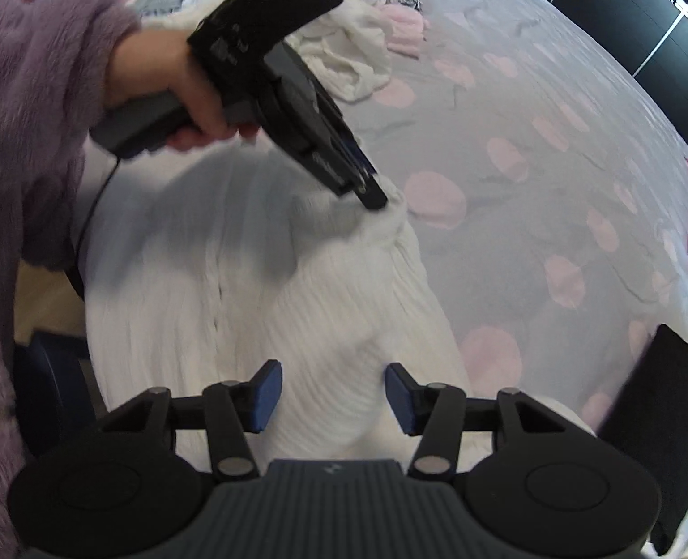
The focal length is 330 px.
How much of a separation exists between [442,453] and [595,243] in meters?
0.460

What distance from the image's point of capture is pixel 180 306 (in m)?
0.268

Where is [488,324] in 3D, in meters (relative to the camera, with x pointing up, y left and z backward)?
(-0.043, -0.140, -0.302)

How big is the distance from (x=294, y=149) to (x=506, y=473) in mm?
187

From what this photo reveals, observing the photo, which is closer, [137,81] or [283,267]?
[137,81]

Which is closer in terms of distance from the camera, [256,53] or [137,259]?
[256,53]

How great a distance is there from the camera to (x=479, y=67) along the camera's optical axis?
0.459m

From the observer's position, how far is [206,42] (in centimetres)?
13.8

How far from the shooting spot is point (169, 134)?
0.182m

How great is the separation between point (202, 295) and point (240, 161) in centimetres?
13.8

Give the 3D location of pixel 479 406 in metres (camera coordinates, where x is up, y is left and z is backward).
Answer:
(-0.036, -0.039, -0.086)

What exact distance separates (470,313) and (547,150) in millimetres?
317

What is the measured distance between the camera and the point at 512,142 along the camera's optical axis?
400mm

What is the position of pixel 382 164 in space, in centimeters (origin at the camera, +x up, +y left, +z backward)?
(12.3, -4.2, -34.4)

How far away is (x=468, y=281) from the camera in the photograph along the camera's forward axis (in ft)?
1.031

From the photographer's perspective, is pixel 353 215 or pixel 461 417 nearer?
pixel 461 417

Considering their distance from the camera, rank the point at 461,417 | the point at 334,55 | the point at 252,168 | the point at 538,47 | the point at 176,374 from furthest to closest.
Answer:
1. the point at 538,47
2. the point at 334,55
3. the point at 252,168
4. the point at 176,374
5. the point at 461,417

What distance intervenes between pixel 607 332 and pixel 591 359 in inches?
2.02

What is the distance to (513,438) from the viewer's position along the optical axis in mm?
61

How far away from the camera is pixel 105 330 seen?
25.0 cm

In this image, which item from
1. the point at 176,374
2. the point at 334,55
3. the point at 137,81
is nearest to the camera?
the point at 137,81

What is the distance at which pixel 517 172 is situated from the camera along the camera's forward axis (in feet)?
1.247

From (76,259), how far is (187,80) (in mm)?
252
